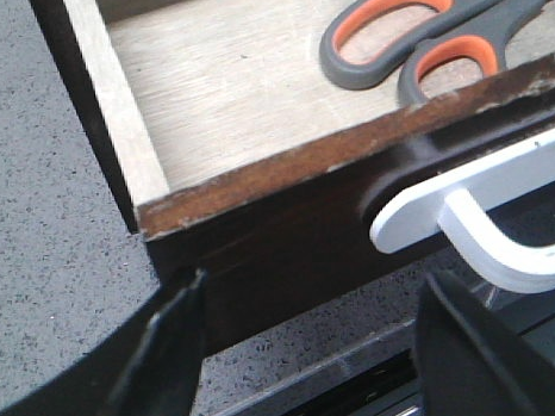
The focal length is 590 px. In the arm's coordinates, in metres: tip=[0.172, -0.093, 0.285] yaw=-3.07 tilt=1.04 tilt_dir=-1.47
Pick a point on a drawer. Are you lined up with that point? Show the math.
Drawer: at (290, 204)
Going straight down, the gripper lands at: (312, 412)
Gap right in the image ≈ -0.005 m
Gap up in the image ≈ 0.025 m
Image right, in the arm's axes = (cos(yaw), sin(yaw)) = (cos(-3.07), sin(-3.07)) = (-0.997, -0.072)
Image up, in the arm's axes = (-sin(yaw), cos(yaw)) = (0.072, -0.997)
Move = gap right × image right + gap up × image up = -0.005 × (-0.997, -0.072) + 0.025 × (0.072, -0.997) = (0.007, -0.025) m
Target = tip + move = (0.172, -0.093) + (0.007, -0.025) = (0.179, -0.118) m
Distance to move = √(0.007² + (-0.025)²) = 0.026 m
Lined up (within 0.02 m)? 0.026 ≥ 0.02, so no
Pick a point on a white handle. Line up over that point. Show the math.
White handle: at (527, 204)
Going straight down, the gripper lands at: (312, 412)
Gap right in the image ≈ 0.067 m
Gap up in the image ≈ 0.057 m
Image right, in the arm's axes = (cos(yaw), sin(yaw)) = (cos(-3.07), sin(-3.07)) = (-0.997, -0.072)
Image up, in the arm's axes = (-sin(yaw), cos(yaw)) = (0.072, -0.997)
Move = gap right × image right + gap up × image up = 0.067 × (-0.997, -0.072) + 0.057 × (0.072, -0.997) = (-0.063, -0.062) m
Target = tip + move = (0.172, -0.093) + (-0.063, -0.062) = (0.109, -0.155) m
Distance to move = √((-0.063)² + (-0.062)²) = 0.088 m
Lined up already (within 0.02 m)? 0.088 ≥ 0.02, so no
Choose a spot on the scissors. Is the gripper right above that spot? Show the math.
Scissors: at (467, 17)
Going straight down, the gripper lands at: (312, 412)
Gap right in the image ≈ 0.068 m
Gap up in the image ≈ 0.167 m
Image right, in the arm's axes = (cos(yaw), sin(yaw)) = (cos(-3.07), sin(-3.07)) = (-0.997, -0.072)
Image up, in the arm's axes = (-sin(yaw), cos(yaw)) = (0.072, -0.997)
Move = gap right × image right + gap up × image up = 0.068 × (-0.997, -0.072) + 0.167 × (0.072, -0.997) = (-0.056, -0.171) m
Target = tip + move = (0.172, -0.093) + (-0.056, -0.171) = (0.116, -0.264) m
Distance to move = √((-0.056)² + (-0.171)²) = 0.180 m
Lined up (within 0.02 m)? 0.180 ≥ 0.02, so no
